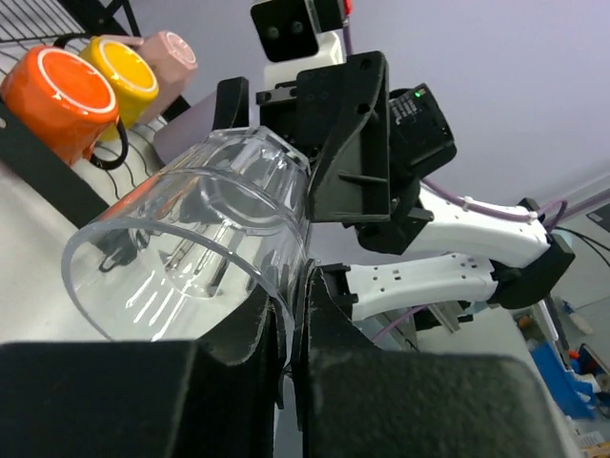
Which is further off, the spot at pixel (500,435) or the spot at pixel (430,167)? the spot at pixel (430,167)
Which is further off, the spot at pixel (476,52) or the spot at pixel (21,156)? the spot at pixel (476,52)
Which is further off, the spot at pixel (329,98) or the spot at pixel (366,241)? the spot at pixel (366,241)
